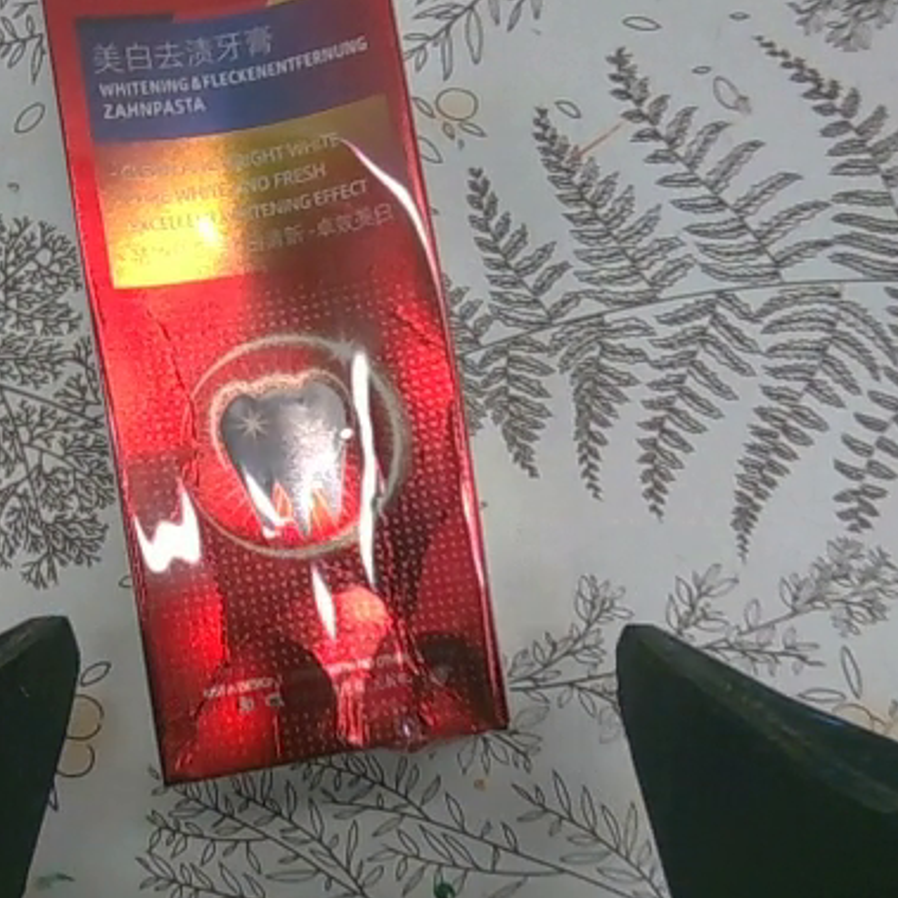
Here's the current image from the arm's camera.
Should the TCP slide left or right to align with the red carton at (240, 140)? Left
Need depth of the red carton from the camera. (Unit: inches) A rough figure will do. Approximately 6 inches
